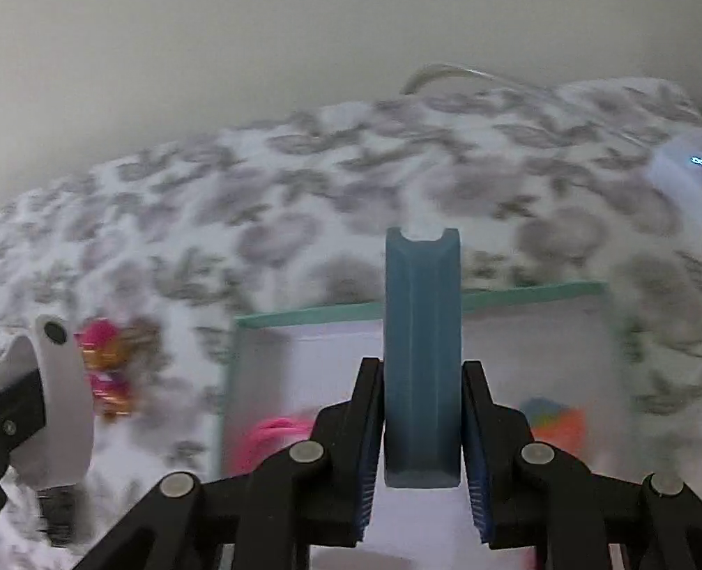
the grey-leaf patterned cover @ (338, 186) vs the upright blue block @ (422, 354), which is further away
In terms of distance to the camera, between the grey-leaf patterned cover @ (338, 186) and the upright blue block @ (422, 354) the larger belongs to the grey-leaf patterned cover.
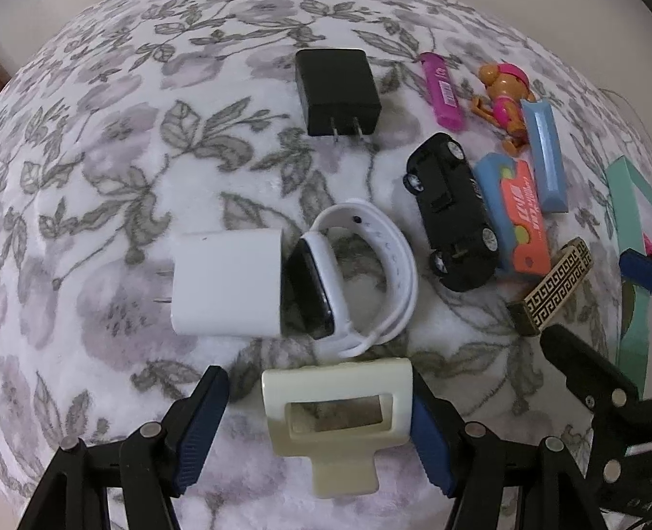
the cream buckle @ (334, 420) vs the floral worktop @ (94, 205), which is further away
In terms of distance to the camera, between the cream buckle @ (334, 420) and the floral worktop @ (94, 205) the larger belongs to the floral worktop.
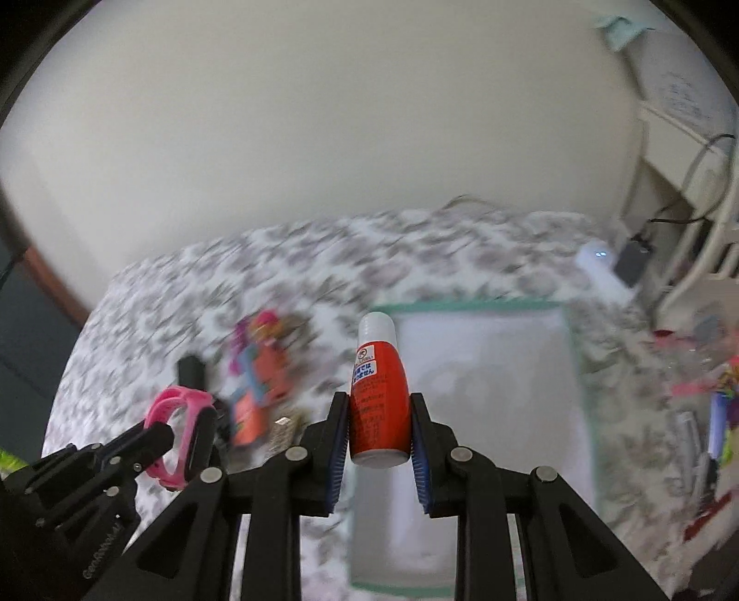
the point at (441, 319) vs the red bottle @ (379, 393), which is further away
In terms of distance to the camera, between the point at (441, 319) and the red bottle @ (379, 393) the larger belongs to the point at (441, 319).
